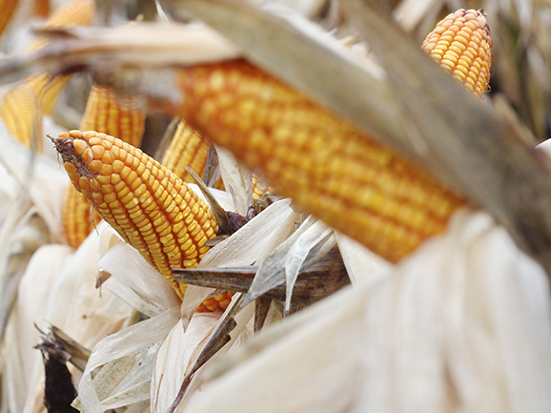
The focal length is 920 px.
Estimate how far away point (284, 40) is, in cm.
39.9
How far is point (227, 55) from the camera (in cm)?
40.6
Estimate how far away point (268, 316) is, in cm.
54.1
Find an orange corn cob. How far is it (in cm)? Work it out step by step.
Location: (317, 153)
Endpoints: (177, 78), (446, 221)
Size in pixels = √((446 − 177)² + (221 − 78)²) = 305 px
Actual size ≈ 13.5 cm
Distance from the camera = focal length × actual size ÷ size in pixels = 920 × 13.5 ÷ 305 = 40.7 cm
